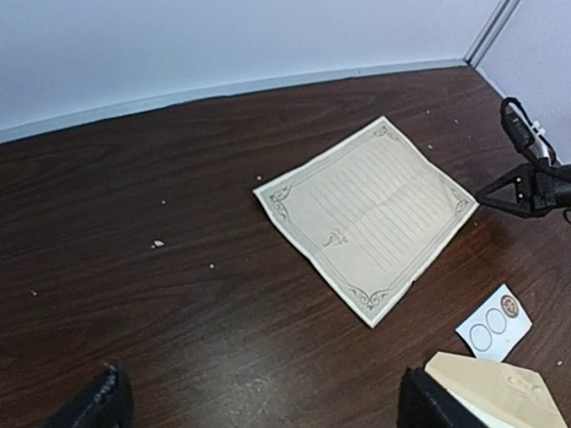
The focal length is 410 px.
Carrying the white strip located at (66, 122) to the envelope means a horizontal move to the right in the frame.
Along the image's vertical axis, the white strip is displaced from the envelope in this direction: up.
